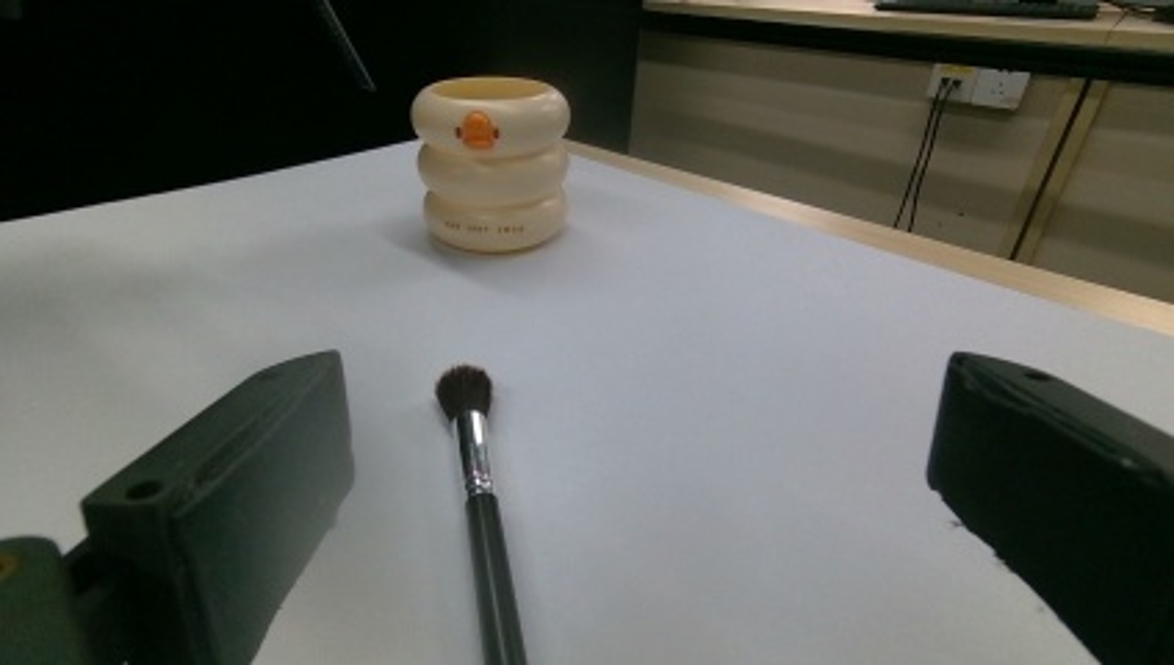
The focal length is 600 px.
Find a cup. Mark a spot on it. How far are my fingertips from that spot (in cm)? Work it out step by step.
Where the fingertips would meet: pixel (633, 377), depth ≈ 11.2 cm
Cup: pixel (494, 162), depth ≈ 36.8 cm
Forward = object depth − fingertip depth = 36.8 − 11.2 = 25.6 cm
Right of the fingertips ≈ -6.5 cm
Down from the fingertips ≈ -11.3 cm
Distance = √(forward² + right² + down²) = √(25.6² + (-6.5)² + (-11.3)²) = 28.7 cm
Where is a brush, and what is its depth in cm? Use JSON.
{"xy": [477, 513], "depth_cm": 20.6}
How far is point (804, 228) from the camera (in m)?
0.450
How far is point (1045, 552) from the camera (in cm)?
7.4
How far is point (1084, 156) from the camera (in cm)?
118.7
